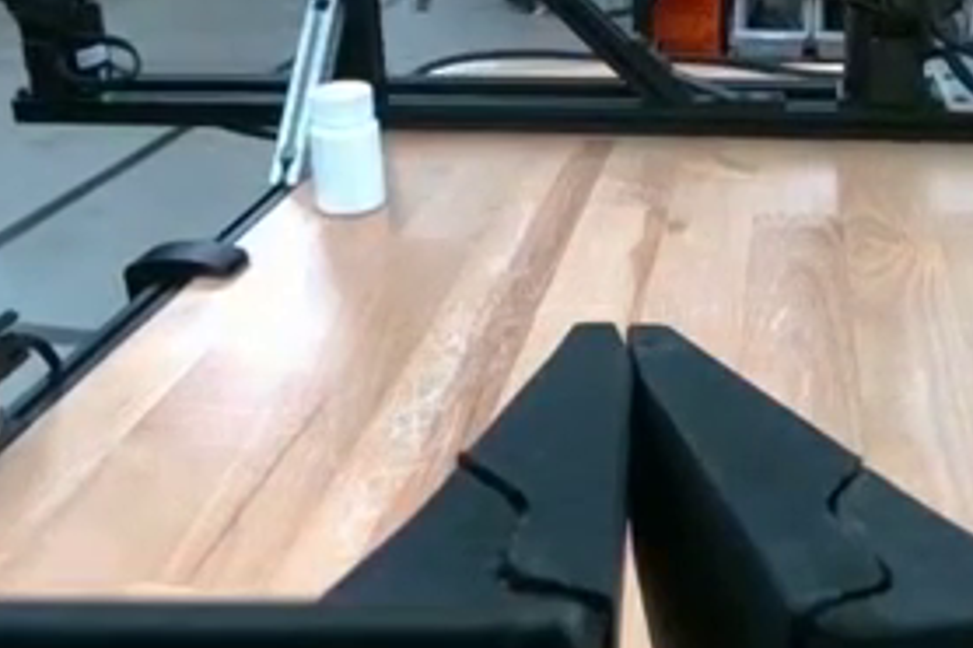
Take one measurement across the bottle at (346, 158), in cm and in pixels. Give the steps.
True size ≈ 7.5 cm
Edges: (338, 81), (353, 213)
Size in the image = √((353 − 338)² + (213 − 81)²) = 133 px
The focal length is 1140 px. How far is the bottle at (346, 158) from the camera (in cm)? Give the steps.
Distance from the camera = focal length × true size ÷ size in the image = 1140 × 7.5 ÷ 133 = 64.3 cm
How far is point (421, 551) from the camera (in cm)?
6.3
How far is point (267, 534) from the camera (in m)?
0.38
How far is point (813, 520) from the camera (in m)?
0.07
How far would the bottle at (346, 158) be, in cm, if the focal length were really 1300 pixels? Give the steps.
Distance from the camera = focal length × true size ÷ size in the image = 1300 × 7.5 ÷ 133 = 73.3 cm
